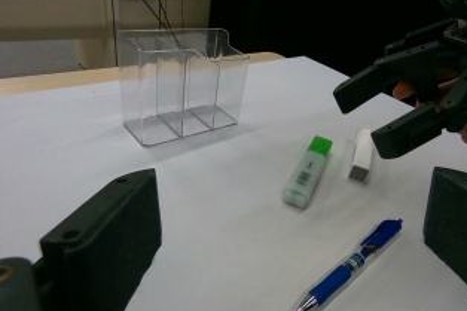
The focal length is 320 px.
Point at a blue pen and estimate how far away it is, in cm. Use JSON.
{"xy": [388, 226], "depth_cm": 28.7}
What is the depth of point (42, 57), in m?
1.756
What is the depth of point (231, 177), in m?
0.321
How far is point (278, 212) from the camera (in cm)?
29.3
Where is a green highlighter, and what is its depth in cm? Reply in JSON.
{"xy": [304, 179], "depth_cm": 31.4}
